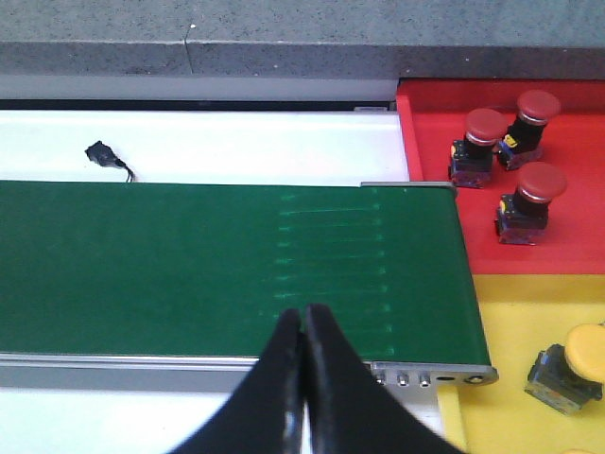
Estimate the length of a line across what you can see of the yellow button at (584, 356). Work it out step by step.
Real size ≈ 3.4 cm
Edge pixels: (584, 324), (584, 377)
Apparent size = 377 - 324 = 53 px
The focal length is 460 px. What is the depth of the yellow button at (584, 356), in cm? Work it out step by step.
Distance from the camera = focal length × real size / apparent size = 460 × 3.4 / 53 = 29.5 cm
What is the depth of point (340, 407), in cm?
7.3
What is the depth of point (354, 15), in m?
0.499
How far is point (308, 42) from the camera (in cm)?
47.1
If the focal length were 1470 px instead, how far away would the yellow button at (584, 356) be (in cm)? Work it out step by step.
Distance from the camera = focal length × real size / apparent size = 1470 × 3.4 / 53 = 94.3 cm
